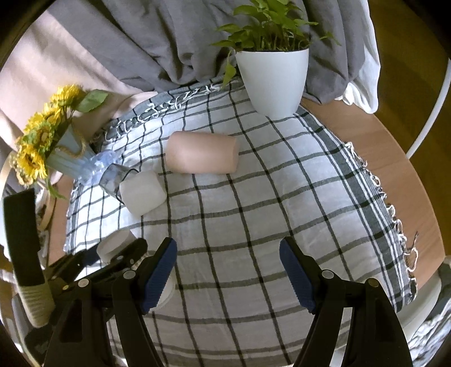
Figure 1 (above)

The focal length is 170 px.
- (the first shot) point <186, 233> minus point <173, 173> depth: -0.06 m
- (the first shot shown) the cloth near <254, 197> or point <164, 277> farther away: The cloth near <254, 197>
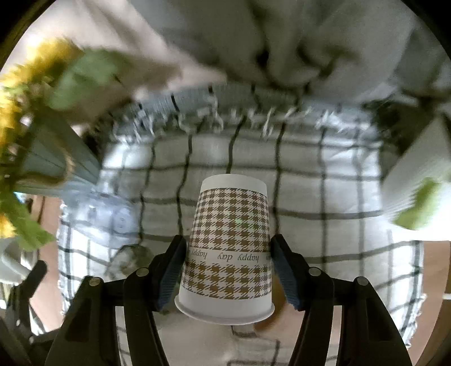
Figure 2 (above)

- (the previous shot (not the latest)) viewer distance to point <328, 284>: 0.06 m
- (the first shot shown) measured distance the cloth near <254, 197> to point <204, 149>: 0.10 m
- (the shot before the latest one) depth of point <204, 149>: 0.25 m
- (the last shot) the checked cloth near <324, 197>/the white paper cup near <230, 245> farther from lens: The checked cloth
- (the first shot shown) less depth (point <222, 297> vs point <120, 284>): Point <120, 284>
